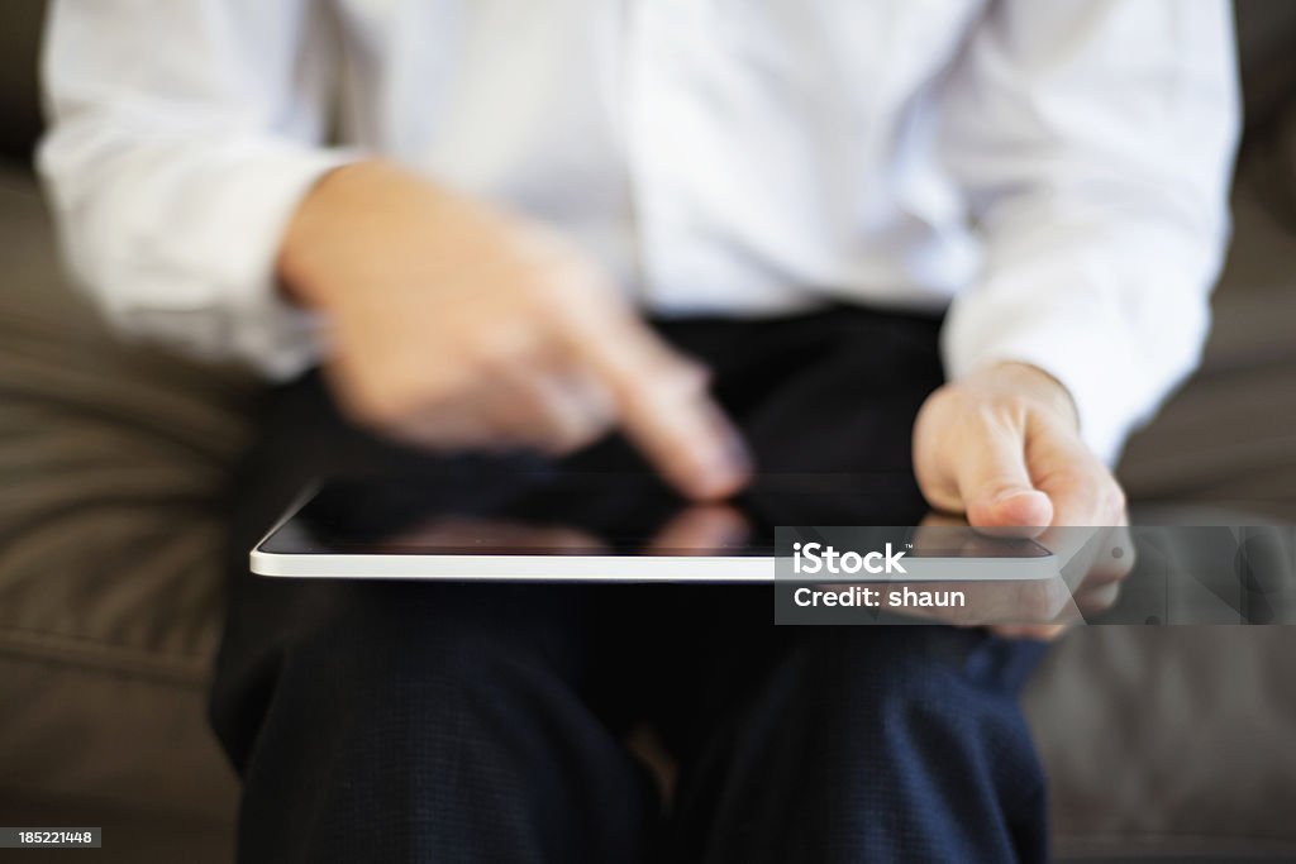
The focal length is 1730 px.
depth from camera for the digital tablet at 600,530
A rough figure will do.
53 centimetres from the camera.

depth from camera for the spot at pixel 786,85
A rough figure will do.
71 centimetres from the camera.

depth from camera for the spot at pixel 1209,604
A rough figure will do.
54 centimetres from the camera.

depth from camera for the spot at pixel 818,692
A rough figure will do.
53 centimetres from the camera.

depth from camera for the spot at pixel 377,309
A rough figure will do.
58 centimetres from the camera.

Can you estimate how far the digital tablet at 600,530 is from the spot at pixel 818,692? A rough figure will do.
Roughly 8 centimetres in a straight line.

